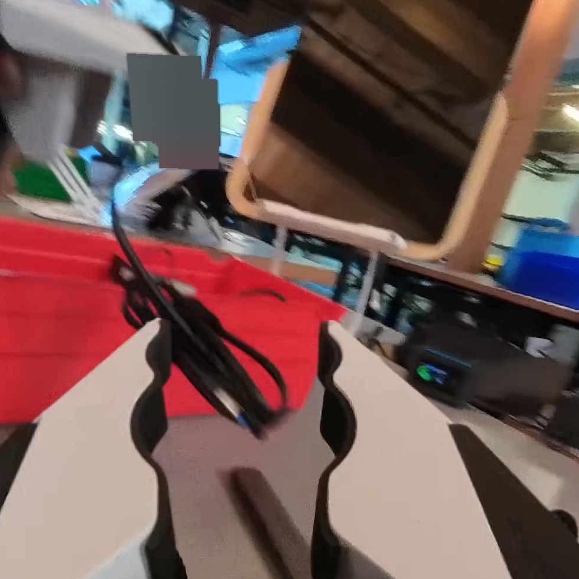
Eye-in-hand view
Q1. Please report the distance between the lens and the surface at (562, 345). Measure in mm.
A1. Approximately 2780 millimetres.

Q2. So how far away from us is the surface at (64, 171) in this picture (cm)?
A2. The depth is 79.7 centimetres.

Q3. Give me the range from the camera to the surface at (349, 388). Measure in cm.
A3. Looks like 10.2 centimetres.

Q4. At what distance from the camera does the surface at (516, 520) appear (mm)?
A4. 72 millimetres, roughly.

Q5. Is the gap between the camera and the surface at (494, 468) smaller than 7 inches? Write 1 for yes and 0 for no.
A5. 1

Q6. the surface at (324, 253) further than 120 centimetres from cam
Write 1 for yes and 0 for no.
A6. 1

